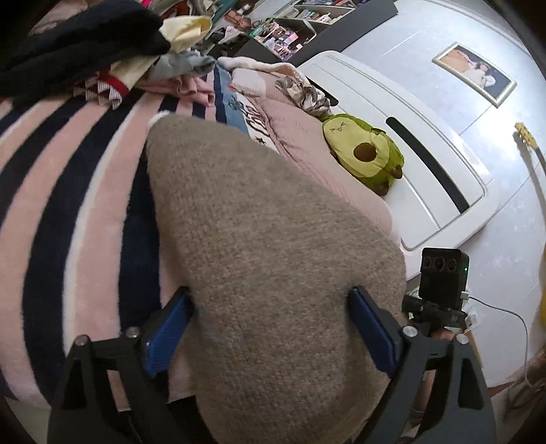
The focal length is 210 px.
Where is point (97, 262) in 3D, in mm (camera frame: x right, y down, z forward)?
(-119, 22, 105)

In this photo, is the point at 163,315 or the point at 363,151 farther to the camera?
the point at 363,151

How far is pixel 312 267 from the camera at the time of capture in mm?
116

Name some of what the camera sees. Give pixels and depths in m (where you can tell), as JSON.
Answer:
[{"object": "avocado plush toy", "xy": [361, 153], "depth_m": 0.646}, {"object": "white headboard", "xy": [426, 143], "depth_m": 0.634}, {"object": "striped blanket", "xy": [68, 178]}, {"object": "brown knitted garment", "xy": [273, 246], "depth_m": 0.114}]

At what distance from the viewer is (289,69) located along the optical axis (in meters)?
0.844

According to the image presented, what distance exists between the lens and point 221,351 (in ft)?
0.285

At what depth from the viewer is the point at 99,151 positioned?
5.70 inches

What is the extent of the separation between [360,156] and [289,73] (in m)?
0.630

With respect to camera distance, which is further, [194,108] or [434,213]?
[434,213]

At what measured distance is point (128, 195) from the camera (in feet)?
0.500

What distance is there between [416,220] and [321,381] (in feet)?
2.458

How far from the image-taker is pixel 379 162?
24.26 inches

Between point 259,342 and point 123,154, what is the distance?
0.707ft

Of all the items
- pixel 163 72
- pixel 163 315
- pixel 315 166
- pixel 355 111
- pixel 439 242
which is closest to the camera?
pixel 163 315

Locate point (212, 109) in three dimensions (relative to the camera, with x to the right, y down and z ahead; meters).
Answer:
(-0.138, -0.286, 0.419)

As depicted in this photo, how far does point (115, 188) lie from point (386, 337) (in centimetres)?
21.8

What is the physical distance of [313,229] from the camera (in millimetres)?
130

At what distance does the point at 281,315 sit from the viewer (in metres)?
0.098
